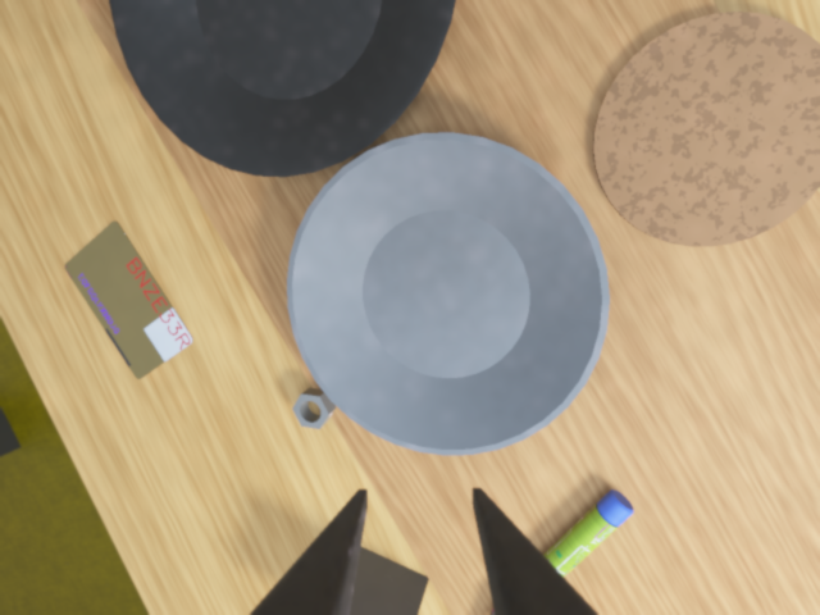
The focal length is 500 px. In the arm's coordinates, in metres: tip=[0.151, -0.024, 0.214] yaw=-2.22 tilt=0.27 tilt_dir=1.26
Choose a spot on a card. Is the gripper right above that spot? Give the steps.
Card: at (127, 301)
Spot straight below the gripper: (480, 355)
Error right in the image ≈ -0.217 m
Error up in the image ≈ 0.020 m
Image right, in the arm's axes = (cos(yaw), sin(yaw)) = (cos(-2.22), sin(-2.22)) = (-0.605, -0.797)
Image up, in the arm's axes = (-sin(yaw), cos(yaw)) = (0.797, -0.605)
Move = error right * image right + error up * image up = -0.217 * (-0.605, -0.797) + 0.020 * (0.797, -0.605) = (0.147, 0.161) m
New position = tip + move = (0.151, -0.024) + (0.147, 0.161) = (0.298, 0.137) m
Distance to move = sqrt(0.147^2 + 0.161^2) = 0.218 m
Lined up (within 0.02 m)? 0.218 >= 0.02, so no
